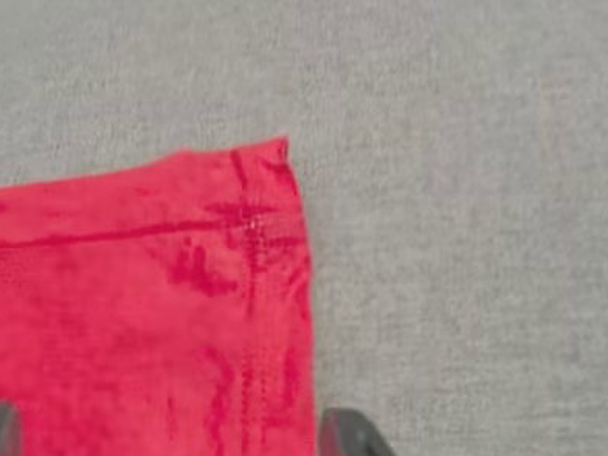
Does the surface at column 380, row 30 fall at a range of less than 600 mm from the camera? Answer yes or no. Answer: yes
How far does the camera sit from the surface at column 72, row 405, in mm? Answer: roughly 190 mm
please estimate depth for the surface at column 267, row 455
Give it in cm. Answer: roughly 17.8 cm
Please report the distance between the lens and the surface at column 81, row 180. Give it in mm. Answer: roughly 243 mm
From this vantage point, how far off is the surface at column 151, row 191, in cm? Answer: roughly 23.4 cm
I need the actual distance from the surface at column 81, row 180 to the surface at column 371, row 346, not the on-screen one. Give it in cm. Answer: roughly 10.7 cm
